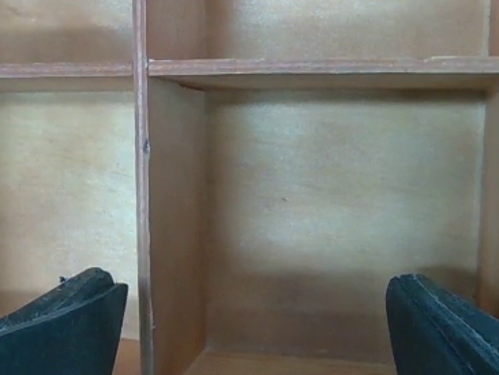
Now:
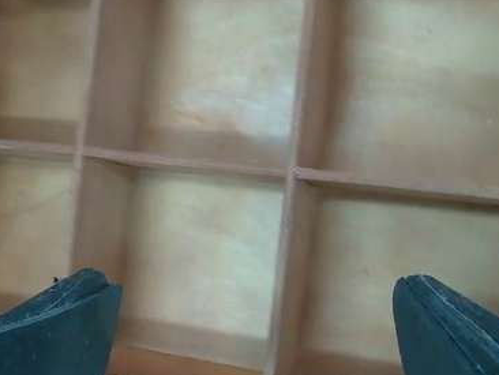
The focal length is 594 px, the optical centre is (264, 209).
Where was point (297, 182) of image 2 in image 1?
[155, 81]
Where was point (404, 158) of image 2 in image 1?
[318, 37]
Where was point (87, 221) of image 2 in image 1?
out of view
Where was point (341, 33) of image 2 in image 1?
out of view
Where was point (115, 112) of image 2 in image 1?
out of view
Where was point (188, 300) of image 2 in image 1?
[60, 261]
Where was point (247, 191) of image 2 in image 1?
[115, 107]
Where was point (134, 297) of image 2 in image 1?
out of view
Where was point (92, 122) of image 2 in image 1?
out of view
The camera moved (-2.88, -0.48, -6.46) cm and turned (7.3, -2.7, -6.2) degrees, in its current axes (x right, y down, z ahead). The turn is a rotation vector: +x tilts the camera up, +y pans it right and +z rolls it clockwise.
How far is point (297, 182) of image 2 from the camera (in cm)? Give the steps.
Same point in image 1: (155, 81)
Lens distortion: small
Corrected for the turn = (155, 81) rotated by (-7.3, 2.7, 6.2) degrees = (196, 150)
Disparity in x = 196 - 297 = -101 px
Pixels from centre = 196 - 264 = -68 px
Depth = (focal length * move right - pixels from centre * move ahead) / disparity = (594 * (-2.88) - (-68) * (-6.46)) / (-101) = (-1710.72 - 439.28) / (-101) = -2150 / (-101) = 21.3 cm
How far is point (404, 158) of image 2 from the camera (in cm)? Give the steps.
Same point in image 1: (318, 37)
Lens distortion: small
Corrected for the turn = (318, 37) rotated by (-7.3, 2.7, 6.2) degrees = (358, 124)
Disparity in x = 358 - 404 = -46 px
Pixels from centre = 358 - 264 = 94 px
Depth = (focal length * move right - pixels from centre * move ahead) / disparity = (594 * (-2.88) - 94 * (-6.46)) / (-46) = (-1710.72 - (-607.24)) / (-46) = -1103.48 / (-46) = 24.0 cm
